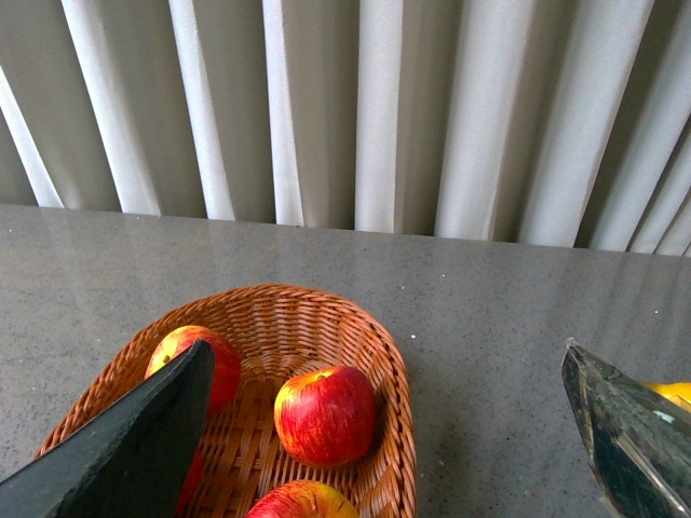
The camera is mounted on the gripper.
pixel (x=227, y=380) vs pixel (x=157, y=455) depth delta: 264 millimeters
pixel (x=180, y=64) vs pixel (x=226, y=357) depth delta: 234 millimeters
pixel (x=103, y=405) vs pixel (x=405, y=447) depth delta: 50 millimeters
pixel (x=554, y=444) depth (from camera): 364 millimeters
